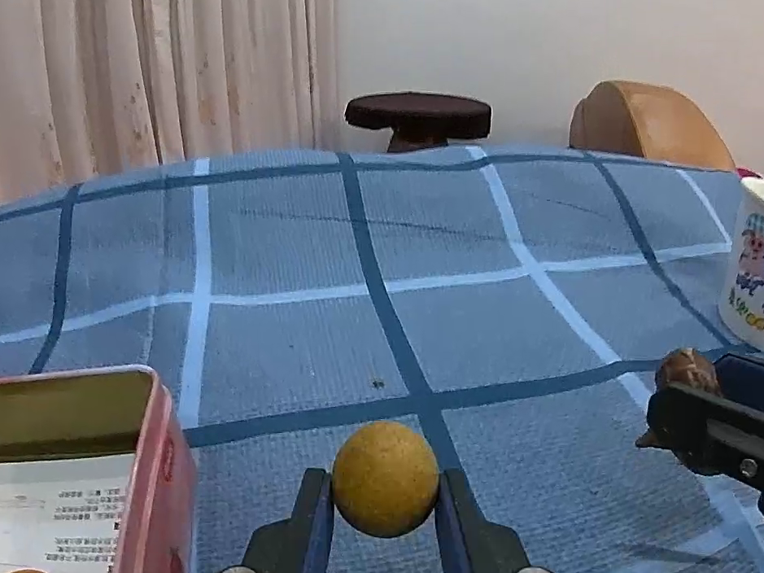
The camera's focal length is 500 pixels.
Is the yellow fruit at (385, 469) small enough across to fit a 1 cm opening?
no
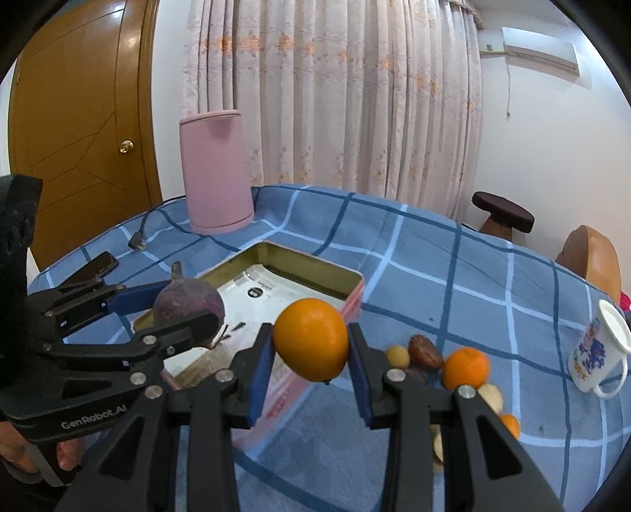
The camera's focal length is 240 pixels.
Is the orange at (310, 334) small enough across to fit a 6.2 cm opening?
yes
